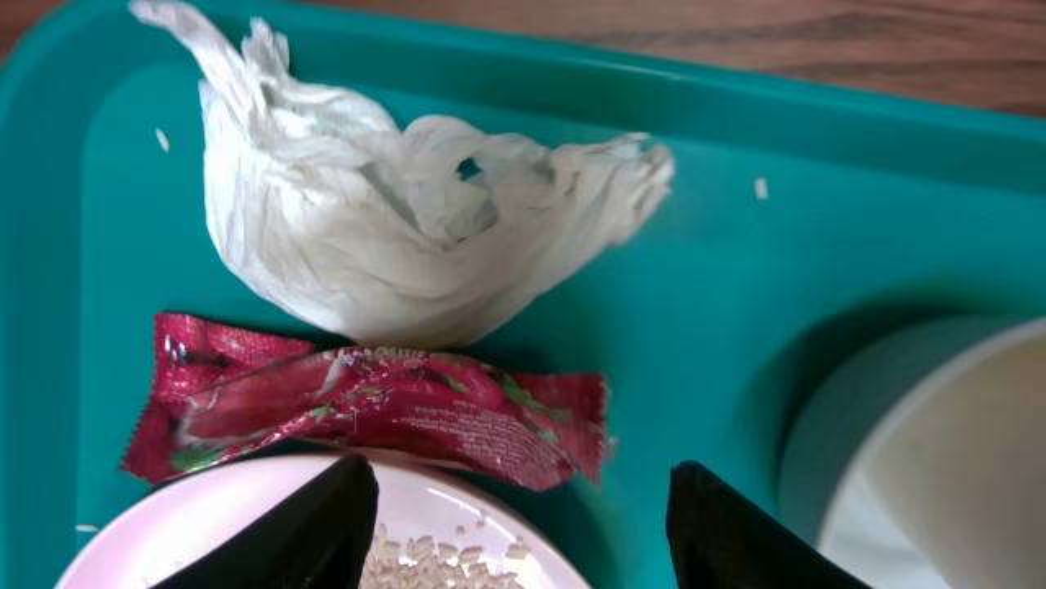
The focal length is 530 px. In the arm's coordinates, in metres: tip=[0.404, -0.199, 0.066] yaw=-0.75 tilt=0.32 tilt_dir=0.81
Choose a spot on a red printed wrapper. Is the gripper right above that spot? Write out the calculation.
Red printed wrapper: at (252, 391)
Where the gripper would land: (520, 416)
Error right in the image ~ -0.074 m
Error up in the image ~ 0.000 m
Image right, in the arm's axes = (cos(yaw), sin(yaw)) = (cos(-0.75), sin(-0.75)) = (0.732, -0.682)
Image up, in the arm's axes = (-sin(yaw), cos(yaw)) = (0.682, 0.732)
Move = error right * image right + error up * image up = -0.074 * (0.732, -0.682) + 0.000 * (0.682, 0.732) = (-0.054, 0.050) m
Target = tip + move = (0.404, -0.199) + (-0.054, 0.050) = (0.350, -0.149) m
Distance to move = sqrt((-0.054)**2 + 0.050**2) = 0.074 m
Lined up (within 0.02 m)? 0.074 >= 0.02, so no
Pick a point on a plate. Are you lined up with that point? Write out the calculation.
Plate: at (190, 516)
Where the gripper would land: (520, 416)
Error right in the image ~ -0.098 m
Error up in the image ~ -0.041 m
Image right, in the arm's axes = (cos(yaw), sin(yaw)) = (cos(-0.75), sin(-0.75)) = (0.732, -0.682)
Image up, in the arm's axes = (-sin(yaw), cos(yaw)) = (0.682, 0.732)
Move = error right * image right + error up * image up = -0.098 * (0.732, -0.682) + (-0.041) * (0.682, 0.732) = (-0.100, 0.037) m
Target = tip + move = (0.404, -0.199) + (-0.100, 0.037) = (0.304, -0.162) m
Distance to move = sqrt((-0.100)**2 + 0.037**2) = 0.107 m
Lined up (within 0.02 m)? 0.107 >= 0.02, so no
